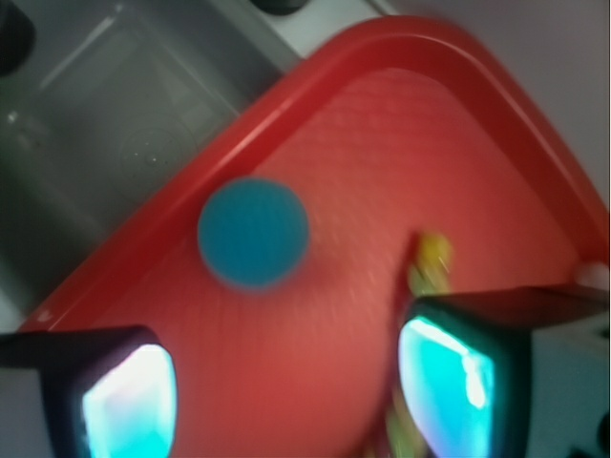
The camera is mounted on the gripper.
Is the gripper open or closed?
Open
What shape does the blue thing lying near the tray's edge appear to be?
Round
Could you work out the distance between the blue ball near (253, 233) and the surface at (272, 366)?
about 6 centimeters
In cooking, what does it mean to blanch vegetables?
Boil them briefly, then chill them quickly
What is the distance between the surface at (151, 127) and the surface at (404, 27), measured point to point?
about 12 centimeters
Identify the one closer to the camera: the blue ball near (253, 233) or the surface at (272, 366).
the blue ball near (253, 233)
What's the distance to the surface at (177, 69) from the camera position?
about 14 centimeters
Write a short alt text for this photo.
A round blue object and a blurry yellowish item lie in a red tray, seen between two gripper fingers.
